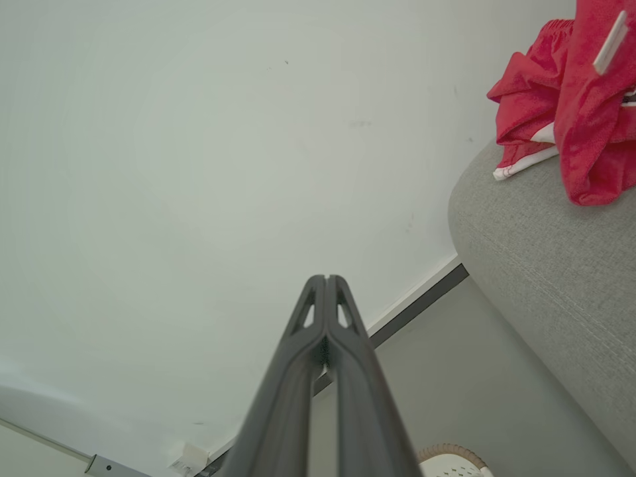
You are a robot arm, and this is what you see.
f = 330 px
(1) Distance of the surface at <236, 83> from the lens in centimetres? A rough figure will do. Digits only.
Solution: 58
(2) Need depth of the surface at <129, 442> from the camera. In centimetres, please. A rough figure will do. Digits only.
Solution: 95
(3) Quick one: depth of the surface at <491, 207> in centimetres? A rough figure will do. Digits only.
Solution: 33
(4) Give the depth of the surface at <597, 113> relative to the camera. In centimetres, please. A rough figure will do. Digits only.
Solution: 19
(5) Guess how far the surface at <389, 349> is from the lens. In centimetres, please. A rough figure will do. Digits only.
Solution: 80
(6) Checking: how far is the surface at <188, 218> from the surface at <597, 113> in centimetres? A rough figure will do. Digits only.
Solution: 65
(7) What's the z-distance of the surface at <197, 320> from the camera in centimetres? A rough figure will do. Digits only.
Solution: 77
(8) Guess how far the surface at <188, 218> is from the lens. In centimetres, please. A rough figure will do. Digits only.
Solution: 67
